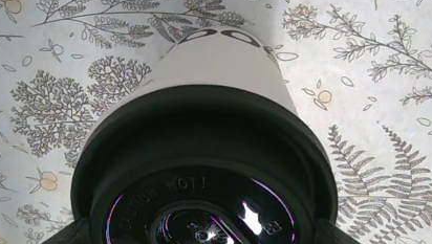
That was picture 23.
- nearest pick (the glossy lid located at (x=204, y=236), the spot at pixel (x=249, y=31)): The glossy lid located at (x=204, y=236).
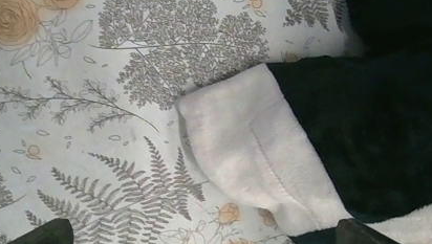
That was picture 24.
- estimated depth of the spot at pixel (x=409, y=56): 32.1 centimeters.
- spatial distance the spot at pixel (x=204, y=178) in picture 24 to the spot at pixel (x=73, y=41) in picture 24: 14.4 centimeters.
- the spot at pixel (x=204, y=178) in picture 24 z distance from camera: 36.5 centimeters.
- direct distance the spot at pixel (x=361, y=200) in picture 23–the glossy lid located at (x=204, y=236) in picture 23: 17.7 centimeters.
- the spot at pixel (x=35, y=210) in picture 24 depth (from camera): 33.0 centimeters.
